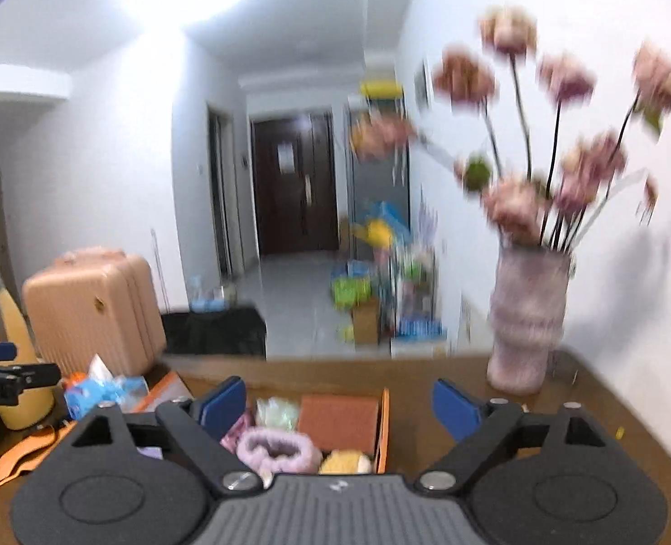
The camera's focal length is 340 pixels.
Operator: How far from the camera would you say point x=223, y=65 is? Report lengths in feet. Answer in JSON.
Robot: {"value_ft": 11.2}
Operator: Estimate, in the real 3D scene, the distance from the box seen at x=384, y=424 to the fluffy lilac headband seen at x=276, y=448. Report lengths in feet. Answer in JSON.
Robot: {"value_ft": 0.4}
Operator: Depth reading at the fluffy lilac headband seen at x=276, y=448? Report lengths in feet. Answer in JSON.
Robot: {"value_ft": 1.1}
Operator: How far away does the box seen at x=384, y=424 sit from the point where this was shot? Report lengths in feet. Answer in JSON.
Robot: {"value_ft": 1.1}
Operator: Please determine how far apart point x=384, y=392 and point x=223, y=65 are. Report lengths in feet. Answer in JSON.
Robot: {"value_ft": 14.1}
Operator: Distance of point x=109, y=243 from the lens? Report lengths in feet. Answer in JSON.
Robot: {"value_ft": 8.7}
